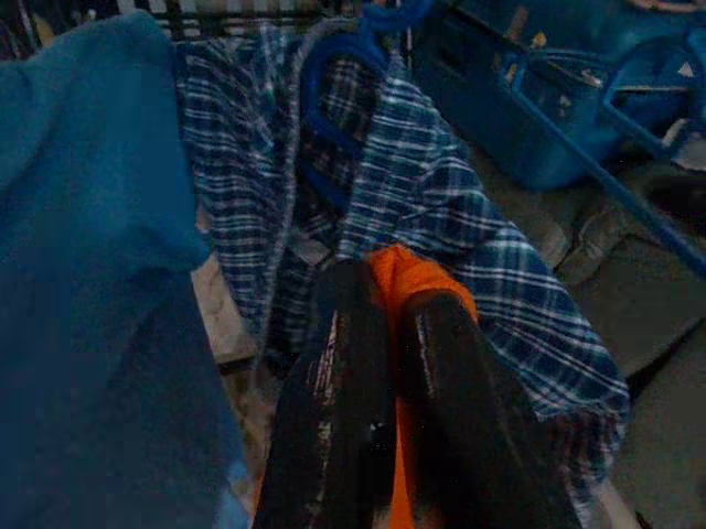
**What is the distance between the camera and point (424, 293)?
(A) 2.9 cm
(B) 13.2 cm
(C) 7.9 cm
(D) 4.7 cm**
C

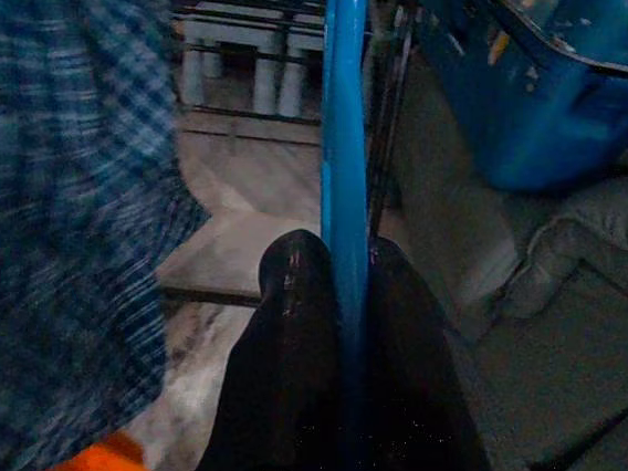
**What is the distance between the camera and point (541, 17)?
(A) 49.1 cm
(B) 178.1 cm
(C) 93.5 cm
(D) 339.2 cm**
A

